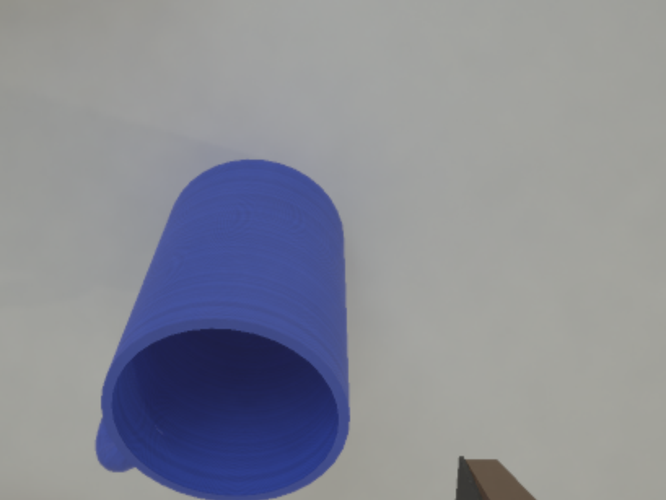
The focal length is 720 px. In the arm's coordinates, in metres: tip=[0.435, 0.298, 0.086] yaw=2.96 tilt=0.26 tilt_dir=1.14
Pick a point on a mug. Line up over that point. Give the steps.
Mug: pixel (230, 381)
Spot straight below the gripper: (276, 151)
Error right in the image ≈ -0.014 m
Error up in the image ≈ -0.068 m
Image right, in the arm's axes = (cos(yaw), sin(yaw)) = (cos(2.96), sin(2.96)) = (-0.984, 0.181)
Image up, in the arm's axes = (-sin(yaw), cos(yaw)) = (-0.181, -0.984)
Move = error right * image right + error up * image up = -0.014 * (-0.984, 0.181) + (-0.068) * (-0.181, -0.984) = (0.026, 0.064) m
New position = tip + move = (0.435, 0.298) + (0.026, 0.064) = (0.461, 0.362) m
Length of the move = sqrt(0.026^2 + 0.064^2) = 0.069 m
Lined up already (within 0.02 m)? 0.069 >= 0.02, so no
